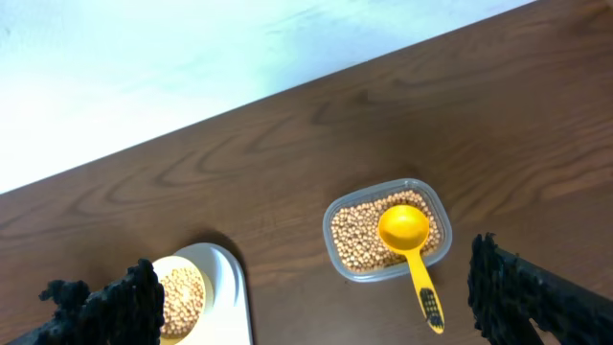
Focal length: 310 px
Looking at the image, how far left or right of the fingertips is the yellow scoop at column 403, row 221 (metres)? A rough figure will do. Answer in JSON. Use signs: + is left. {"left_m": -0.14}
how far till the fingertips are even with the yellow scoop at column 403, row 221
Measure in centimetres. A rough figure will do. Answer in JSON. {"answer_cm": 29}
